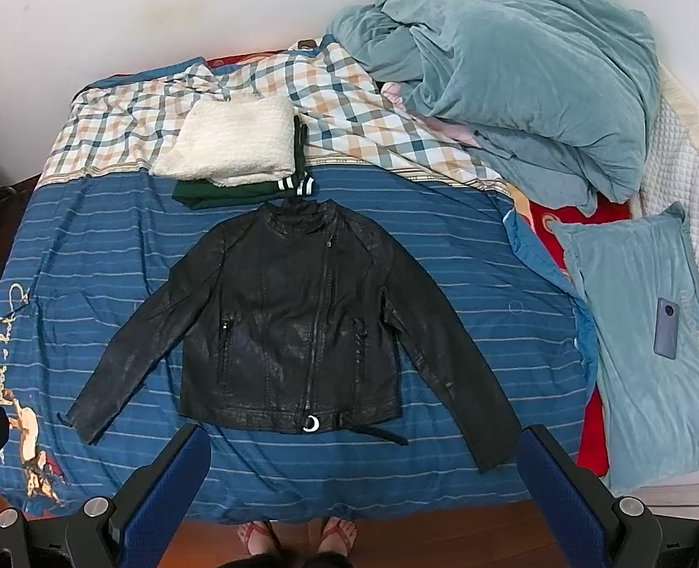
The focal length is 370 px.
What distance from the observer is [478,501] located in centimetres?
45.2

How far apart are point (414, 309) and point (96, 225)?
0.659 meters

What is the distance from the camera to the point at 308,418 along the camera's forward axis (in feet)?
1.593

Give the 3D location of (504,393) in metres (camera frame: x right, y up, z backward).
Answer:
(0.239, -0.164, -0.517)

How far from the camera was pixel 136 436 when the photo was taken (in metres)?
0.457

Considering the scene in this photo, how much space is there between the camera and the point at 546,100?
0.549 meters

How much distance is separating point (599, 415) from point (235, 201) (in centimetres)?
76.6

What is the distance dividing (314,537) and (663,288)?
3.114 ft

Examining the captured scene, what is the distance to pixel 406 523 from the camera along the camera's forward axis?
2.451 feet

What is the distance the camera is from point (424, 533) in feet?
2.420

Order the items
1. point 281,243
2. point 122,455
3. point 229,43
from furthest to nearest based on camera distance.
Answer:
1. point 229,43
2. point 281,243
3. point 122,455

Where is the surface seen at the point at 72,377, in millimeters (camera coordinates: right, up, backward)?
(-484, -148, -496)

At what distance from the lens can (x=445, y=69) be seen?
2.088ft

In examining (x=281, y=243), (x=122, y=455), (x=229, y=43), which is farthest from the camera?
(x=229, y=43)

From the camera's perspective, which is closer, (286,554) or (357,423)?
(357,423)

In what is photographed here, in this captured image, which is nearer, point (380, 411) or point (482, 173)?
point (380, 411)

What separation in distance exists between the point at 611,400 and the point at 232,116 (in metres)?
0.867

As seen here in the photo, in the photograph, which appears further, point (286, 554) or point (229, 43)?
point (229, 43)

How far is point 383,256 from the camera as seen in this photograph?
2.014 ft

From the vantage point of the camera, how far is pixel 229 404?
0.488 m

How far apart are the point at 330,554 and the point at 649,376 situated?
715 mm

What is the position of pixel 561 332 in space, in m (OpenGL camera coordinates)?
(0.371, -0.077, -0.571)

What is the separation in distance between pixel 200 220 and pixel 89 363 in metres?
0.330
